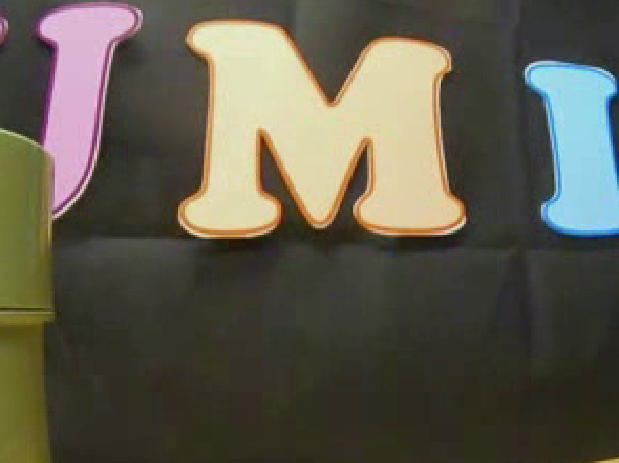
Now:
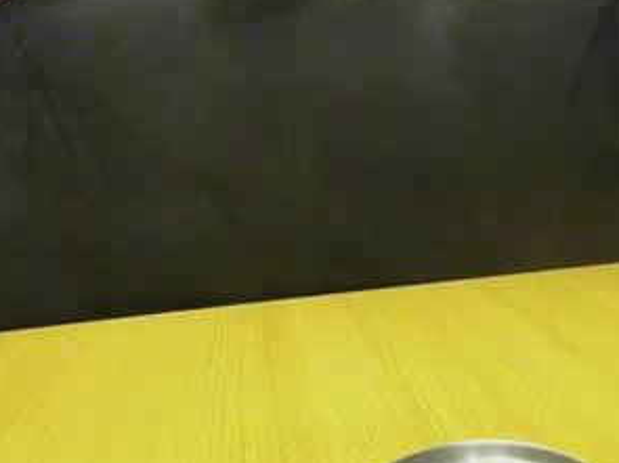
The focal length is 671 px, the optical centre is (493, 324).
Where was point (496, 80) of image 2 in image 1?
[429, 325]
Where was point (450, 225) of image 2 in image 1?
[396, 446]
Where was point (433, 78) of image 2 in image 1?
[378, 326]
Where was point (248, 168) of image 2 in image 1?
[232, 400]
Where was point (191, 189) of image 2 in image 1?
[186, 416]
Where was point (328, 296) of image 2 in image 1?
out of view
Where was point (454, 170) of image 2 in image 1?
[398, 401]
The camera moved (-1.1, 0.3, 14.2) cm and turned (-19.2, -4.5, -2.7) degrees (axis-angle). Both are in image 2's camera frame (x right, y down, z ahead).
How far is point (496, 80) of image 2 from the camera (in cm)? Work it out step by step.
Same point in image 1: (429, 325)
Lens distortion: too large to triangulate
Depth by eye: about 59.7 cm
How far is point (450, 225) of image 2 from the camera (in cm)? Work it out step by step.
Same point in image 1: (396, 446)
Lens distortion: too large to triangulate
Depth by eye: about 62.9 cm
